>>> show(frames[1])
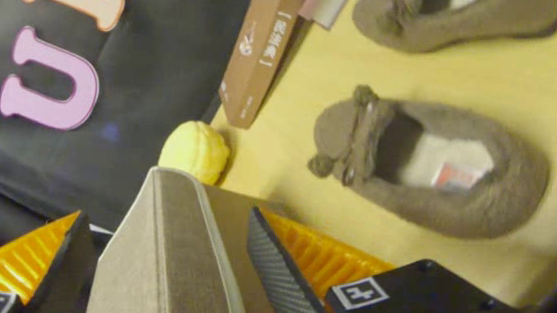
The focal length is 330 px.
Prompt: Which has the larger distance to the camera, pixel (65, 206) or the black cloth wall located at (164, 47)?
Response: pixel (65, 206)

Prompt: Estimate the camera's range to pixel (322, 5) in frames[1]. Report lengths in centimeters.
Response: 45.1 centimeters

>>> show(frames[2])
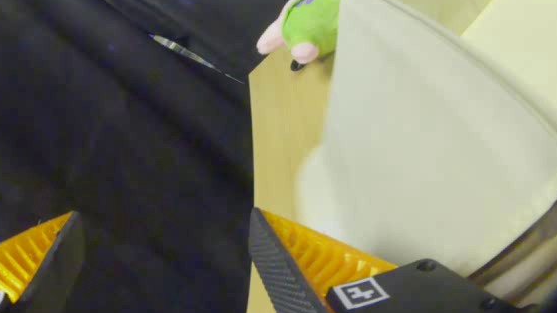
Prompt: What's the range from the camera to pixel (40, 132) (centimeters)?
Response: 43.4 centimeters

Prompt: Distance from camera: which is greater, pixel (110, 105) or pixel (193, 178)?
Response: pixel (193, 178)

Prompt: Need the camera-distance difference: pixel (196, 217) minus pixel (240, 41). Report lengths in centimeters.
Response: -27.8 centimeters

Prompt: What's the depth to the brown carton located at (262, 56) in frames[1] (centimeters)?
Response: 52.9 centimeters

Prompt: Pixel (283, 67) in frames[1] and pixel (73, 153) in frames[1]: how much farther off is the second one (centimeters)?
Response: 30.6 centimeters

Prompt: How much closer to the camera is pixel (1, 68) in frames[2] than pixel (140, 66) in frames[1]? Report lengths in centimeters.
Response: 41.9 centimeters

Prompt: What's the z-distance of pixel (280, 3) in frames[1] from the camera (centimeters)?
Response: 47.9 centimeters

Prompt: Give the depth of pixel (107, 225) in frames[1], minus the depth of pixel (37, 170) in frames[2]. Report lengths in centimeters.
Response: 63.8 centimeters

